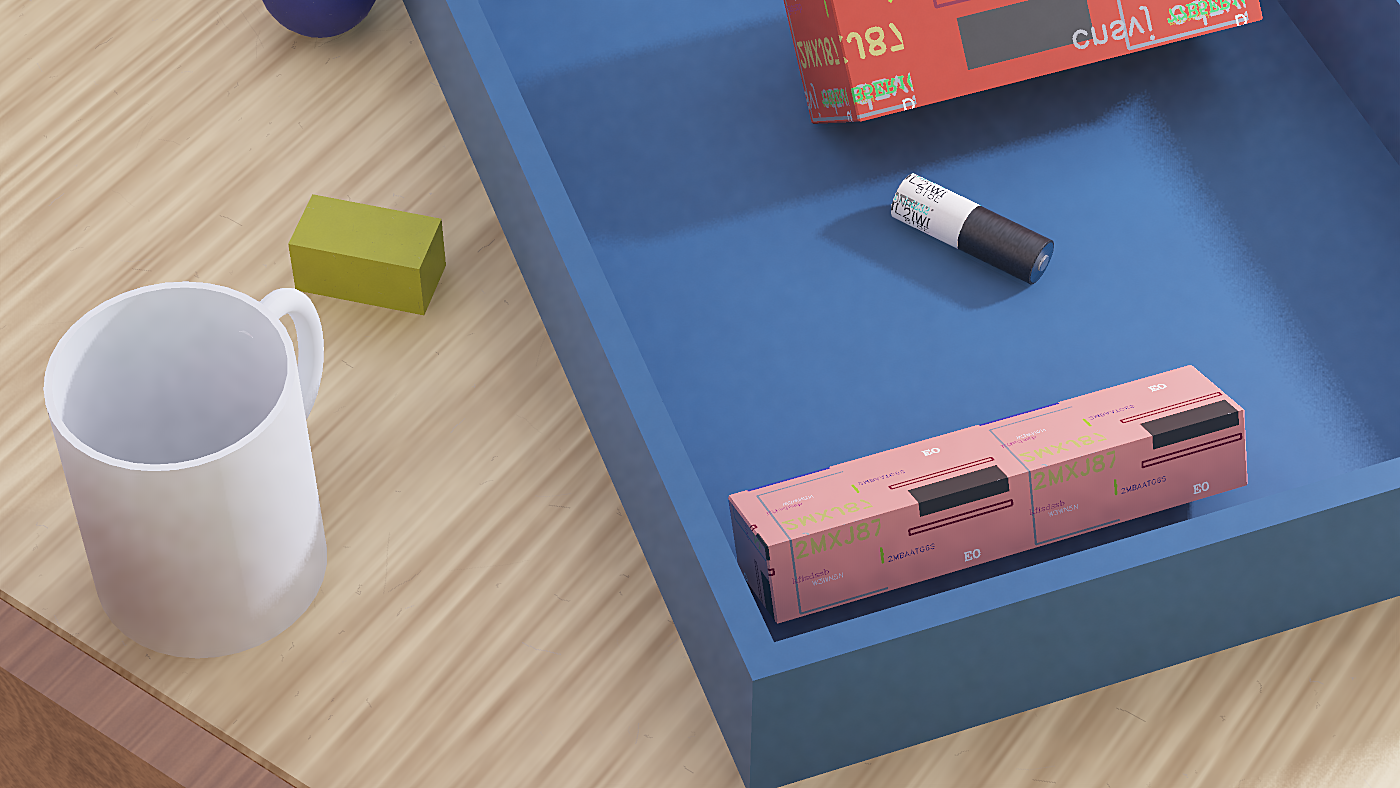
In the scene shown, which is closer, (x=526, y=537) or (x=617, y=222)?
(x=526, y=537)

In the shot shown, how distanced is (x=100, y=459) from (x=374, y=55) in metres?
0.359

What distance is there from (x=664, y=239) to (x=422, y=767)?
28.3cm

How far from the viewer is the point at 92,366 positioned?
1046mm

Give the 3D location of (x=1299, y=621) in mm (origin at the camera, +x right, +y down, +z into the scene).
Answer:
(232, 88, 1079)

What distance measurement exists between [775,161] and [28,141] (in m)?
0.336

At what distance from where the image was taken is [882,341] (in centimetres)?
117.3

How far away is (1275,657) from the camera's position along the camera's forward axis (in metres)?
1.073

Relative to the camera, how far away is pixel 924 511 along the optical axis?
1058 millimetres

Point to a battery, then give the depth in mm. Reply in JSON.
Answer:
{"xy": [972, 228], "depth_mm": 1191}

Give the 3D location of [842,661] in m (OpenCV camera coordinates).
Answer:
(0.050, 0.095, 0.985)

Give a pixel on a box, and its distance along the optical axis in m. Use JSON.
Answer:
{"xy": [987, 492], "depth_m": 1.064}

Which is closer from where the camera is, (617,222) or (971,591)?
(971,591)

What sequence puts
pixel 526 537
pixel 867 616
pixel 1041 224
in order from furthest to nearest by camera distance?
pixel 1041 224 → pixel 526 537 → pixel 867 616

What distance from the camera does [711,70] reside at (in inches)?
50.44

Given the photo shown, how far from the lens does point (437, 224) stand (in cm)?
118.1

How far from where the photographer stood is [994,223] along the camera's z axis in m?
1.189

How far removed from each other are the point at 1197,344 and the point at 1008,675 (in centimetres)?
21.1

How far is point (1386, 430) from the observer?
1.143m
